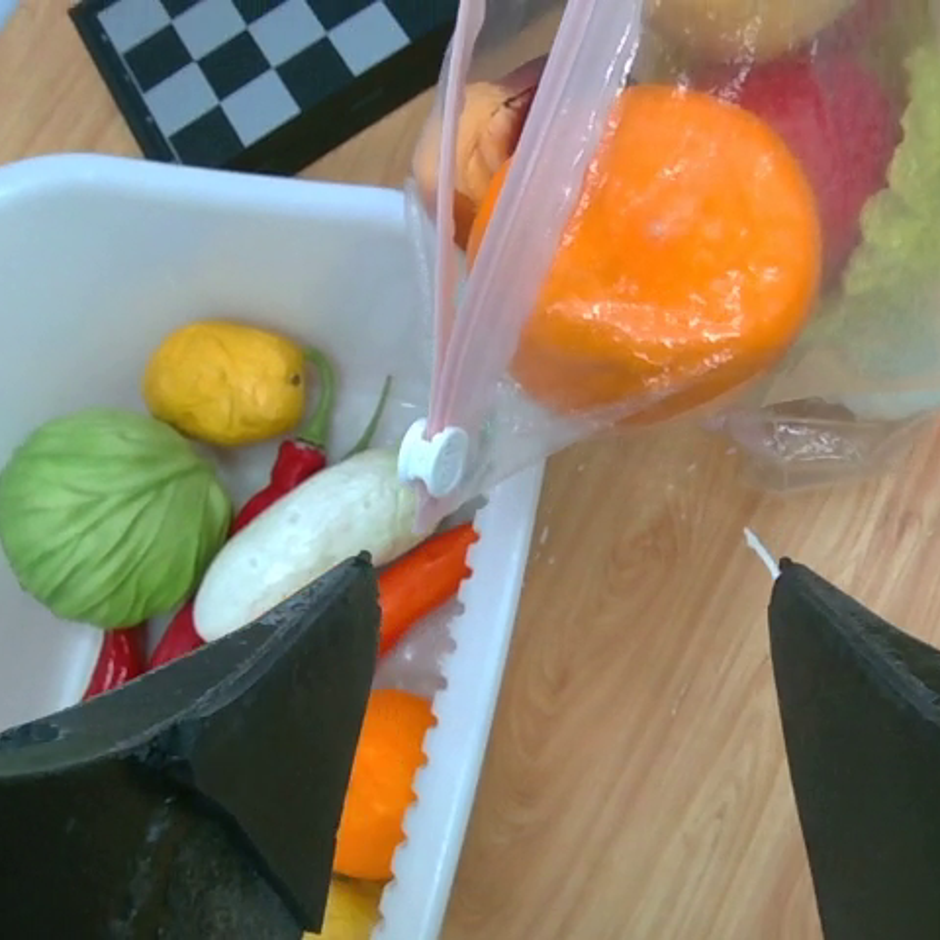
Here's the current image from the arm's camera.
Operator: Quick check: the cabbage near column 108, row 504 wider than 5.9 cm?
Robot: yep
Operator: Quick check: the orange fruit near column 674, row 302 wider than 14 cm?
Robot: nope
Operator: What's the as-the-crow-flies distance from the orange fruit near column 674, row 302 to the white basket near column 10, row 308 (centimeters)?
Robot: About 32.7 cm apart.
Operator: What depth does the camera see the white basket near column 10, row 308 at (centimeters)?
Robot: Close to 36.3 cm.
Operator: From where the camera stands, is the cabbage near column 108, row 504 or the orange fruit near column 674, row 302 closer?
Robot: The nearer one is the orange fruit.
